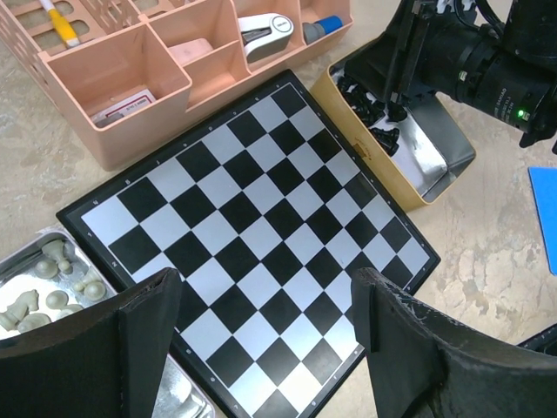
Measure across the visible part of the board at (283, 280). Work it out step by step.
Real size ≈ 27.9 cm
Opposite edges: (172, 142), (353, 367)
Apparent size = √((353 - 172)² + (367 - 142)²) = 289 px
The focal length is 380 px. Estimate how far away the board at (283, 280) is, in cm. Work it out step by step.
Depth = focal length × real size / apparent size = 380 × 27.9 / 289 = 36.7 cm
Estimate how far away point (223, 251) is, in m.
0.346
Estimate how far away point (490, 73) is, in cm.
28.9
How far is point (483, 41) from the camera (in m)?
0.298
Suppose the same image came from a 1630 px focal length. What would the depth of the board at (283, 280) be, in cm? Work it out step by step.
Depth = focal length × real size / apparent size = 1630 × 27.9 / 289 = 157.4 cm
